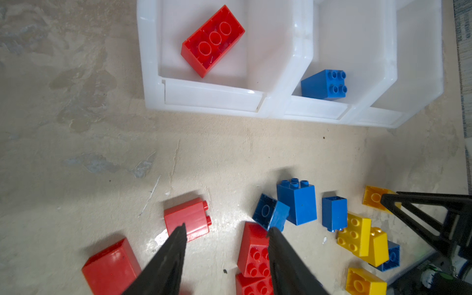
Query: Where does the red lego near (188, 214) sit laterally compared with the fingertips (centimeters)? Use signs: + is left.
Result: 3.7
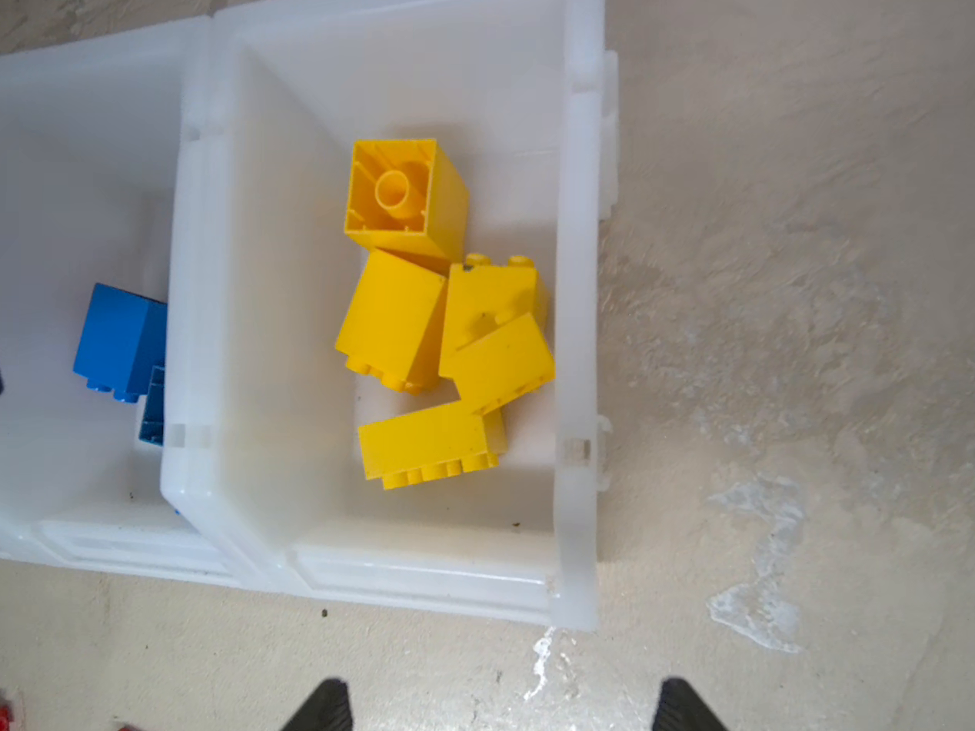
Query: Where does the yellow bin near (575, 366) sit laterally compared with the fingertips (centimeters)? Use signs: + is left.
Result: -2.0
